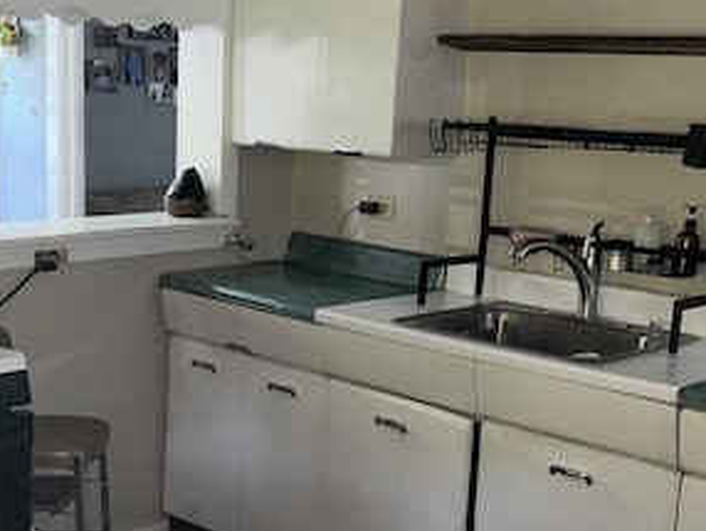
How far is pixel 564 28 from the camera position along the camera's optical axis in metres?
3.39

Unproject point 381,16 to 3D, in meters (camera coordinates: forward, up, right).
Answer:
(3.42, 0.72, 0.08)

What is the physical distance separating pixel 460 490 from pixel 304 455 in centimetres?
55

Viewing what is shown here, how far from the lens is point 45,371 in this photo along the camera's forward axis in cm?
347

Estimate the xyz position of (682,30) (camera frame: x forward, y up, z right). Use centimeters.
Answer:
(317, 62, 87)

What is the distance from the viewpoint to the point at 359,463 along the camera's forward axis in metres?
3.22

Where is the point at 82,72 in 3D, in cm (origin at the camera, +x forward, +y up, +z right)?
(451, 74, -104)

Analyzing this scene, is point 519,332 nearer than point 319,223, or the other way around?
point 519,332

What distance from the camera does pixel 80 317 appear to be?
3.53m

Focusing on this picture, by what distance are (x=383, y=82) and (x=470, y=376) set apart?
0.98 m

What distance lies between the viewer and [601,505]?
2744 mm

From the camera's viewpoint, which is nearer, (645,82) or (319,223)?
(645,82)

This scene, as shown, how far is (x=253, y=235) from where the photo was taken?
13.2 ft

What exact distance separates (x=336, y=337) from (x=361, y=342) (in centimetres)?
9

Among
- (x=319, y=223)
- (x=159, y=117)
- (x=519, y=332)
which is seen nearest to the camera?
(x=519, y=332)

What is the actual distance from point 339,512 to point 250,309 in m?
0.64

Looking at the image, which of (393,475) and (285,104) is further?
(285,104)

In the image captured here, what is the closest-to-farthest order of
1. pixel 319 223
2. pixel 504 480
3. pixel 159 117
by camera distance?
pixel 504 480 < pixel 319 223 < pixel 159 117

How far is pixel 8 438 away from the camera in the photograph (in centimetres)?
261

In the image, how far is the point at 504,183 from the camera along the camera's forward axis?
356 centimetres

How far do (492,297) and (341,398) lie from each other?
0.61m

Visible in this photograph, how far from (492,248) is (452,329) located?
34 cm

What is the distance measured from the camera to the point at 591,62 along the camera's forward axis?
3.35 metres
